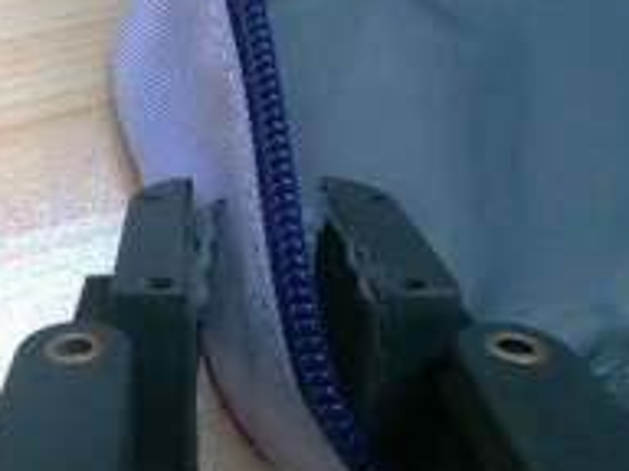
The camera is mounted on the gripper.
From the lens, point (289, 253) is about 8.0 cm away.
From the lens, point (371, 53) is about 12.3 cm away.
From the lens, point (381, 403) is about 7.9 cm away.
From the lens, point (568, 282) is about 11.5 cm away.
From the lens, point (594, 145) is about 13.1 cm away.
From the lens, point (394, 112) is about 11.9 cm away.
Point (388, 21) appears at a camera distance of 12.6 cm.
